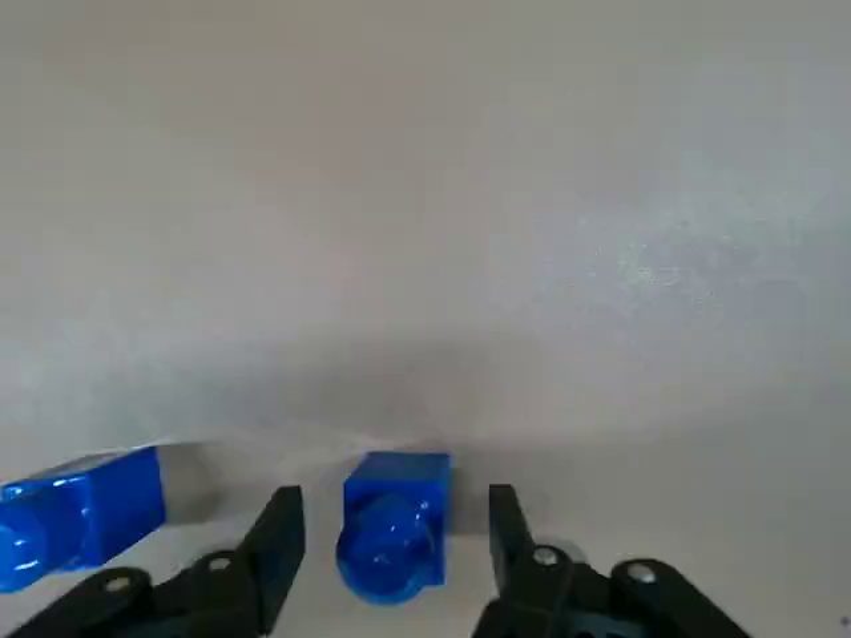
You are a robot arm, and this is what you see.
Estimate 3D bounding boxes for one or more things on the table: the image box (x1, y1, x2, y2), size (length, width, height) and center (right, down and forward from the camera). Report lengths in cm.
1. blue plastic block: [336, 452, 451, 605]; [3.3, 3.1, 5.0]; [-0.8, 6.4, 16.7] cm

